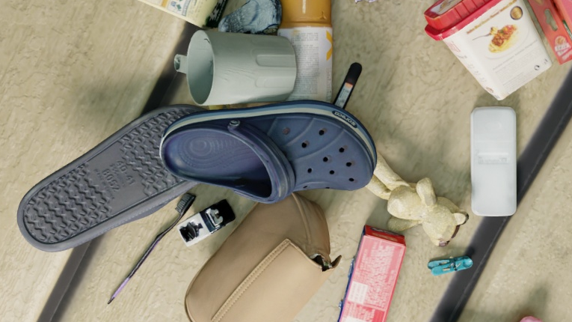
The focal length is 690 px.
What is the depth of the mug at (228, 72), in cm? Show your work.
Edges: (174, 67), (297, 67)
Actual size ≈ 14.3 cm
Size in pixels = 297 − 174 = 123 px
Distance = focal length × actual size / size in pixels = 690 × 14.3 / 123 = 80.2 cm
